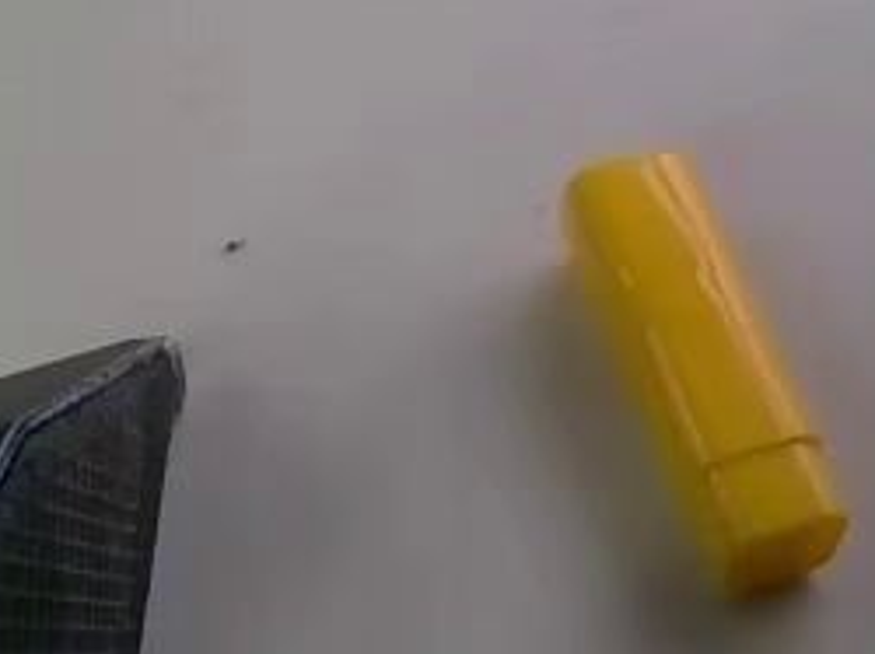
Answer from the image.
Width of the yellow cap please.
0.010 metres
So how long's the yellow cap?
0.034 metres
what depth is the yellow cap at
0.094 metres
